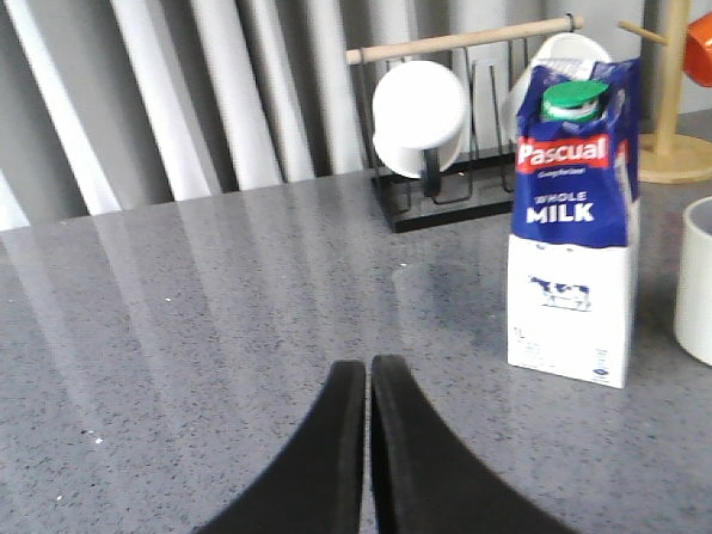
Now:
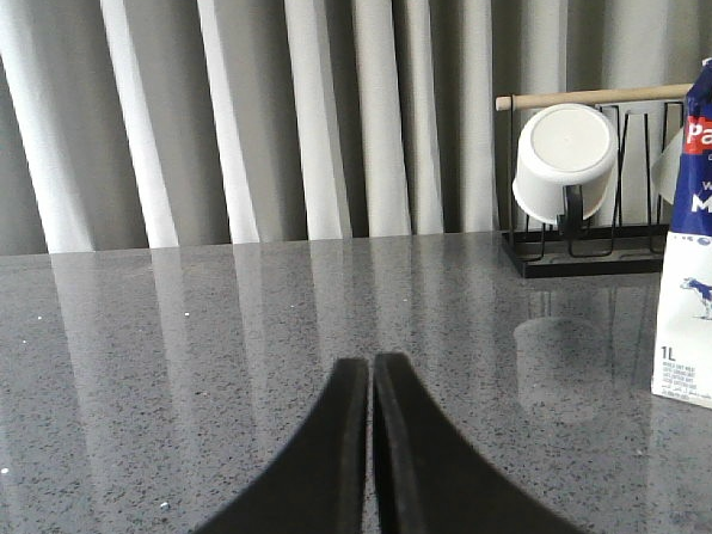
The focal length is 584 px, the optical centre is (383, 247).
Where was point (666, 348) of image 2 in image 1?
[516, 329]
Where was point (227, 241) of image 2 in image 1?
[84, 213]
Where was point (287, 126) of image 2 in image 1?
[124, 81]
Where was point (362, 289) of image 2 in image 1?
[239, 268]
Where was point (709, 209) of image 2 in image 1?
[542, 220]
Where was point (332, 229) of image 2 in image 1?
[199, 187]
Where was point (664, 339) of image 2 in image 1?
[515, 322]
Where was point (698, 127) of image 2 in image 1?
[528, 148]
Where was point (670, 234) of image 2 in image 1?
[514, 238]
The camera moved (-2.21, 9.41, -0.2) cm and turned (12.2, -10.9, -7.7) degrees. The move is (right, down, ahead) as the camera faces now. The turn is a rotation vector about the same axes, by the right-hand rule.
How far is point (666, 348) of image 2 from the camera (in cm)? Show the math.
In image 1: (516, 329)
Lens distortion: small
With the camera's turn undone = (516, 329) rotated by (-12.2, 10.9, 7.7) degrees = (629, 500)
Shift in y = 500 - 348 = 152 px
Pixels from centre = 500 - 247 = 253 px
Depth = (focal length · move down - pixels from centre · move ahead) / shift = (584 · 9.41 - 253 · (-0.2)) / 152 = (5495.44 - (-50.6)) / 152 = 5546.04 / 152 = 36.5 cm
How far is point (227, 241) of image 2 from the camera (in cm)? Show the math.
In image 1: (84, 213)
Lens distortion: small
With the camera's turn undone = (84, 213) rotated by (-12.2, 10.9, 7.7) degrees = (211, 306)
Shift in y = 306 - 241 = 65 px
Pixels from centre = 306 - 247 = 59 px
Depth = (focal length · move down - pixels from centre · move ahead) / shift = (584 · 9.41 - 59 · (-0.2)) / 65 = (5495.44 - (-11.8)) / 65 = 5507.24 / 65 = 84.7 cm
